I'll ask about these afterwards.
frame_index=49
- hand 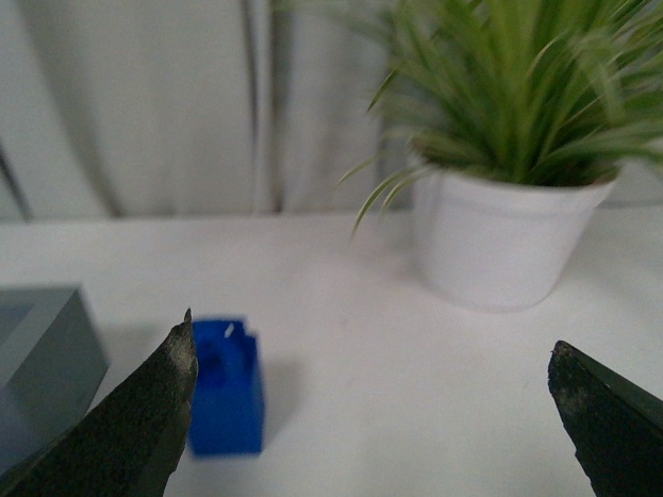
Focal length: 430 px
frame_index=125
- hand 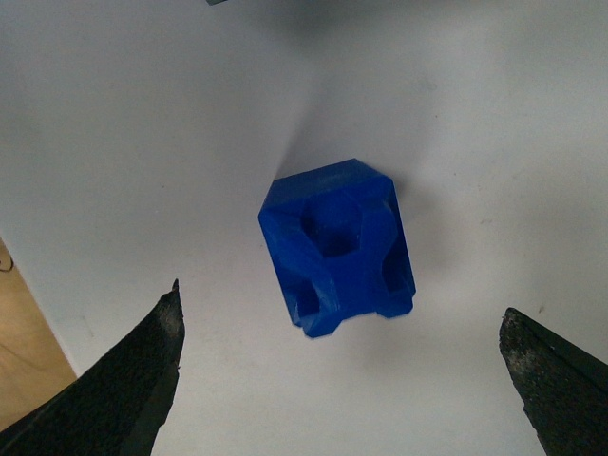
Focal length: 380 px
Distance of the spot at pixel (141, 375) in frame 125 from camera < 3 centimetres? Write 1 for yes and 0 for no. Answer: 0
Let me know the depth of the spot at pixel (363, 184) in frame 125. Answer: I'd say 11.0 centimetres.
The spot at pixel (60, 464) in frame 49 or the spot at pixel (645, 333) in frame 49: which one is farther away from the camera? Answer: The spot at pixel (645, 333) in frame 49 is the more distant one.
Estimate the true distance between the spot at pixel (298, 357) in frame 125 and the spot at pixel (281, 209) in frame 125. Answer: Just about 12.2 centimetres.
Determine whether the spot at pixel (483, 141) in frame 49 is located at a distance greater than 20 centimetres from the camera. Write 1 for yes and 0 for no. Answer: 1
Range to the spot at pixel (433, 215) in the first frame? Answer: Maybe 38.1 centimetres.
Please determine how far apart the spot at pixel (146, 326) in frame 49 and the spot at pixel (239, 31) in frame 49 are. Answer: 30.5 centimetres or so.
